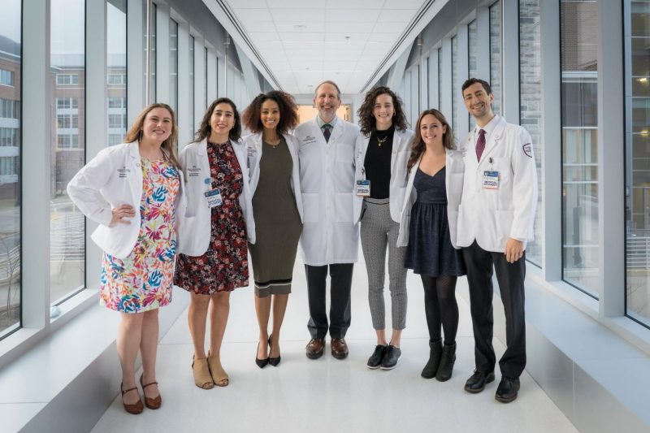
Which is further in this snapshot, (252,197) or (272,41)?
(272,41)

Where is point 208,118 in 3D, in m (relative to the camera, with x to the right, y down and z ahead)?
(-0.70, -0.59, 3.13)

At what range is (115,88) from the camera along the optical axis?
4336 millimetres

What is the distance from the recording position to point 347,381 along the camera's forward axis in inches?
126

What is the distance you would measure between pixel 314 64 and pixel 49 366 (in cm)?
900

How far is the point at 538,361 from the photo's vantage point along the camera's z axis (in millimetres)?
3090

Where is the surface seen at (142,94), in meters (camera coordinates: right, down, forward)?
(-1.59, -1.06, 4.51)

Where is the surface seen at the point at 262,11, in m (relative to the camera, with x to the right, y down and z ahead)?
(-0.81, -2.66, 6.73)

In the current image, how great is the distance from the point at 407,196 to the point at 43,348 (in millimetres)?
2232

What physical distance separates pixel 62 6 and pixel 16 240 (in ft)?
5.57

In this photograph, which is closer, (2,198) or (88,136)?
(2,198)

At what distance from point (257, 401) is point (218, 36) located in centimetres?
610

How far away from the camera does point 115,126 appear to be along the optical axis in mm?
4312

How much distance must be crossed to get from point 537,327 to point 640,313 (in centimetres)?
57

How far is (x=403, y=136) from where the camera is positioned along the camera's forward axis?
3.30m

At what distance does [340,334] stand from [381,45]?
6301 millimetres

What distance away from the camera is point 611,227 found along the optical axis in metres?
3.07

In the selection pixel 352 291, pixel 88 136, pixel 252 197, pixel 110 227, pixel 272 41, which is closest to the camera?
pixel 110 227

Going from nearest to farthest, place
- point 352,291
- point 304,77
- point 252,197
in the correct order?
point 252,197 < point 352,291 < point 304,77

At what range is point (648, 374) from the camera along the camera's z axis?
7.95ft

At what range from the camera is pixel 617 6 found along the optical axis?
9.86ft

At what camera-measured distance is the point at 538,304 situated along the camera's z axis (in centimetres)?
373

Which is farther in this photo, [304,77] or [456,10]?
[304,77]
